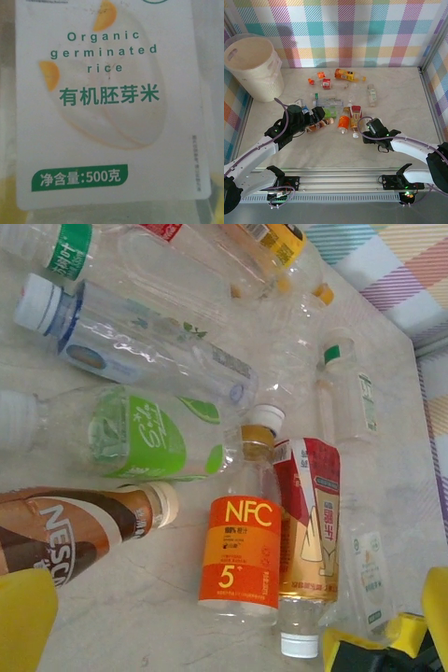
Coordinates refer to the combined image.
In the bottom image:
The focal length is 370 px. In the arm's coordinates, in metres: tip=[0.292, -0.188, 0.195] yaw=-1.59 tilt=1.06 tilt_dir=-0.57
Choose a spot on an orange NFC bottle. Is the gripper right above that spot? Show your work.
Orange NFC bottle: at (241, 550)
Going straight down, the gripper lands at: (29, 592)
Error right in the image ≈ 0.117 m
Error up in the image ≈ 0.028 m
Image right, in the arm's axes = (cos(yaw), sin(yaw)) = (cos(-1.59), sin(-1.59)) = (-0.019, -1.000)
Image up, in the arm's axes = (-sin(yaw), cos(yaw)) = (1.000, -0.019)
Move = error right × image right + error up × image up = 0.117 × (-0.019, -1.000) + 0.028 × (1.000, -0.019) = (0.026, -0.118) m
Target = tip + move = (0.292, -0.188) + (0.026, -0.118) = (0.318, -0.306) m
Distance to move = √(0.026² + (-0.118)²) = 0.121 m
Lined up (within 0.02 m)? 0.121 ≥ 0.02, so no
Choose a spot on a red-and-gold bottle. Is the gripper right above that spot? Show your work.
Red-and-gold bottle: at (311, 513)
Going straight down, the gripper lands at: (29, 592)
Error right in the image ≈ 0.186 m
Error up in the image ≈ 0.063 m
Image right, in the arm's axes = (cos(yaw), sin(yaw)) = (cos(-1.59), sin(-1.59)) = (-0.019, -1.000)
Image up, in the arm's axes = (-sin(yaw), cos(yaw)) = (1.000, -0.019)
Move = error right × image right + error up × image up = 0.186 × (-0.019, -1.000) + 0.063 × (1.000, -0.019) = (0.059, -0.187) m
Target = tip + move = (0.292, -0.188) + (0.059, -0.187) = (0.351, -0.375) m
Distance to move = √(0.059² + (-0.187)²) = 0.196 m
Lined up (within 0.02 m)? 0.196 ≥ 0.02, so no
